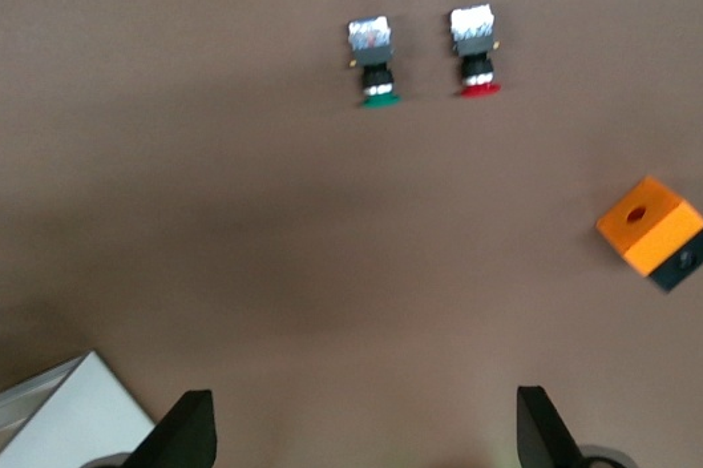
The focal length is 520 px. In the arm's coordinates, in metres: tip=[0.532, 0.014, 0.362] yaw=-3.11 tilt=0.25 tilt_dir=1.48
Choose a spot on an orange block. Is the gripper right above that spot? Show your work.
Orange block: pixel (653, 221)
Where the gripper would land: (396, 137)
Error right in the image ~ 0.236 m
Error up in the image ~ -0.064 m
Image right, in the arm's axes = (cos(yaw), sin(yaw)) = (cos(-3.11), sin(-3.11)) = (-1.000, -0.032)
Image up, in the arm's axes = (-sin(yaw), cos(yaw)) = (0.032, -1.000)
Move = error right * image right + error up * image up = 0.236 * (-1.000, -0.032) + (-0.064) * (0.032, -1.000) = (-0.238, 0.056) m
New position = tip + move = (0.532, 0.014) + (-0.238, 0.056) = (0.294, 0.070) m
Length of the move = sqrt((-0.238)**2 + 0.056**2) = 0.244 m
Lined up (within 0.02 m)? 0.244 >= 0.02, so no
